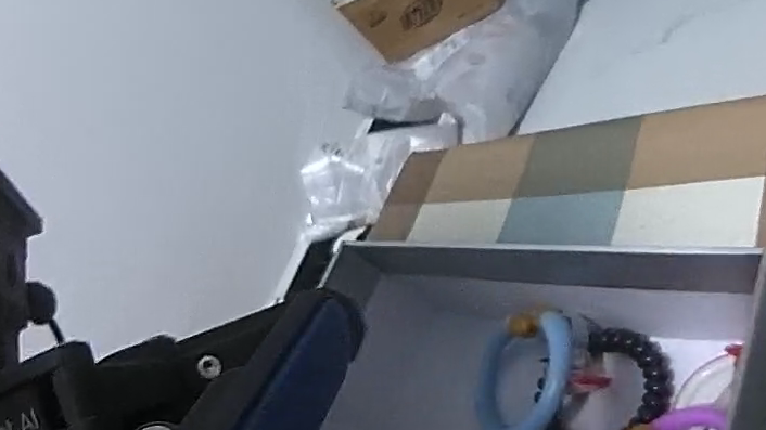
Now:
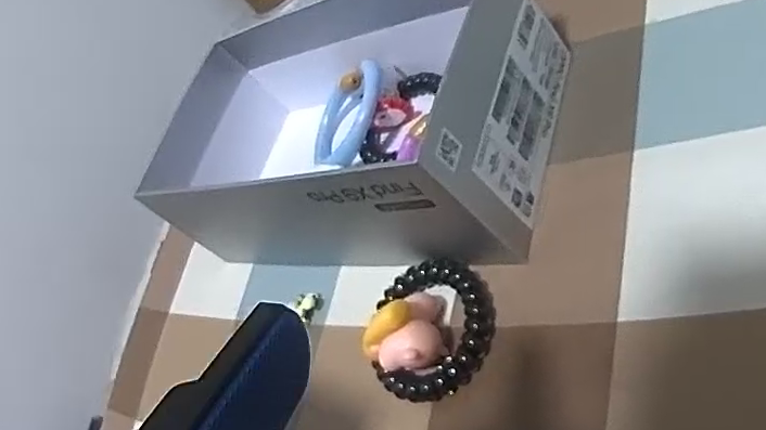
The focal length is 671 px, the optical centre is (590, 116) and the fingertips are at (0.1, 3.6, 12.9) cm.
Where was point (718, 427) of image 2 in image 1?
out of view
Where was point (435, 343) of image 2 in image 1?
out of view
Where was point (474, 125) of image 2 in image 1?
out of view
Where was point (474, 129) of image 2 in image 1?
out of view
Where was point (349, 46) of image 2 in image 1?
[530, 289]
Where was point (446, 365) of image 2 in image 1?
out of view
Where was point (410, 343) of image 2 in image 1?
out of view
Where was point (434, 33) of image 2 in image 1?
[648, 302]
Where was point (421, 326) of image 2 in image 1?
out of view
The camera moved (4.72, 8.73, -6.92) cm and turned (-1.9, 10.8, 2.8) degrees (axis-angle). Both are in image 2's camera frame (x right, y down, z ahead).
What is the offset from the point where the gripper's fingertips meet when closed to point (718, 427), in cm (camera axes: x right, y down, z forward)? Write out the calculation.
Match in image 1: out of view, so can't triangulate
Depth by eye ≈ 15.9 cm
Right of the camera ≈ 3.3 cm
Down from the camera ≈ 8.1 cm
From the fingertips = (right, down, depth) - fingertips = (3.3, 8.1, 15.9) - (0.1, 3.6, 12.9) = (3.2, 4.5, 3.0) cm
Between the fingers? no
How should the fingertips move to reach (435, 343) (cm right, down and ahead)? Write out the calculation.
Match in image 1: out of view, so can't triangulate
Depth by eye ≈ 20.0 cm
Right of the camera ≈ -4.9 cm
Down from the camera ≈ 7.2 cm
From the fingertips = (right, down, depth) - fingertips = (-4.9, 7.2, 20.0) - (0.1, 3.6, 12.9) = (-5.0, 3.6, 7.1) cm
Between the fingers? no
